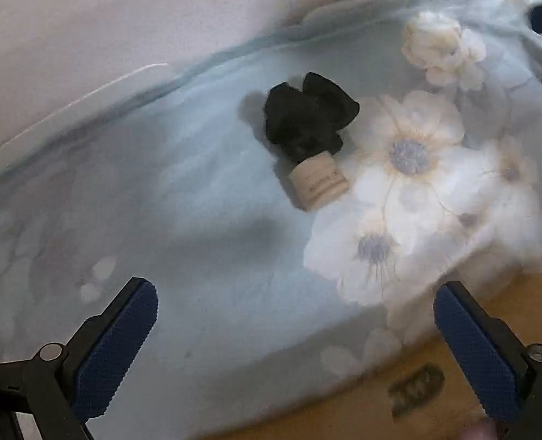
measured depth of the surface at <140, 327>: 3.9 in
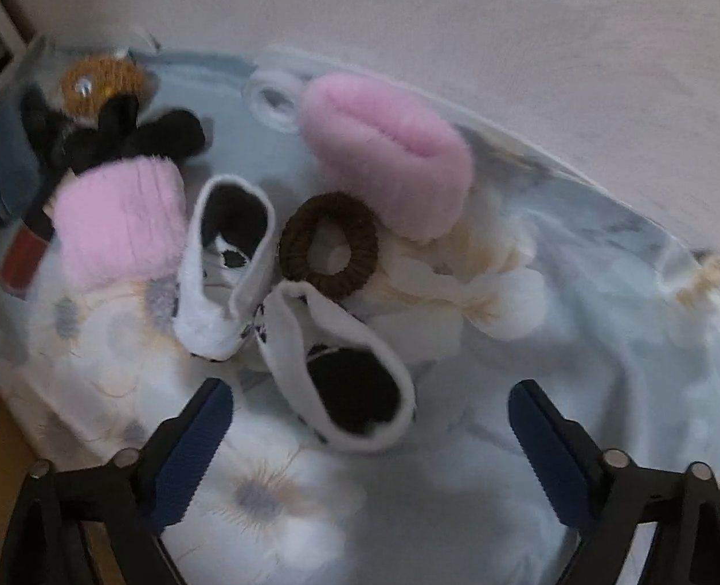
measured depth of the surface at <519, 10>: 3.0 in
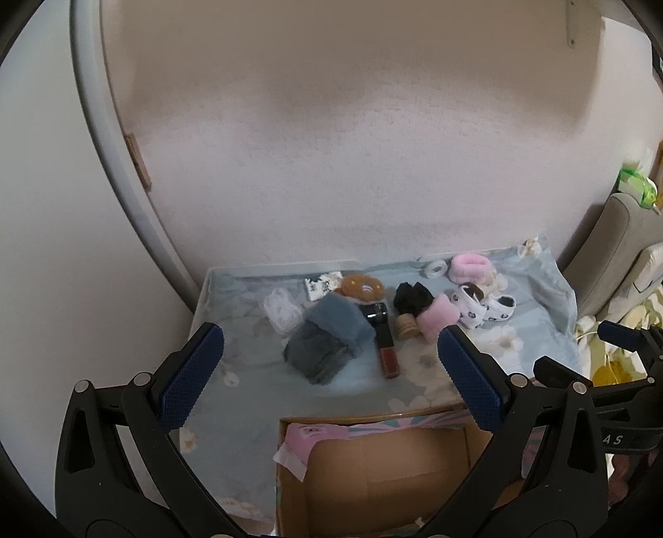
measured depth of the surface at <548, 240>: 16.7 in
